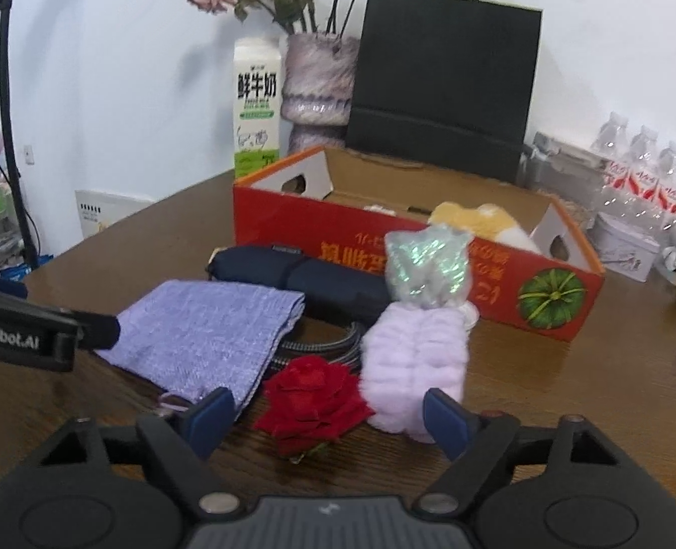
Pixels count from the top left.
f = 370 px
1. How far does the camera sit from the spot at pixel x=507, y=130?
Somewhere near 44 cm.
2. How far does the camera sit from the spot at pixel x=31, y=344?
Somewhere near 11 cm.
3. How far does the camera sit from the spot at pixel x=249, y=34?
Somewhere near 61 cm.
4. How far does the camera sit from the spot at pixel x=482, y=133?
Somewhere near 46 cm.
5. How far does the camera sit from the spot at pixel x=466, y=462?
Somewhere near 7 cm.
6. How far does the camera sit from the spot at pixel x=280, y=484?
Somewhere near 16 cm.
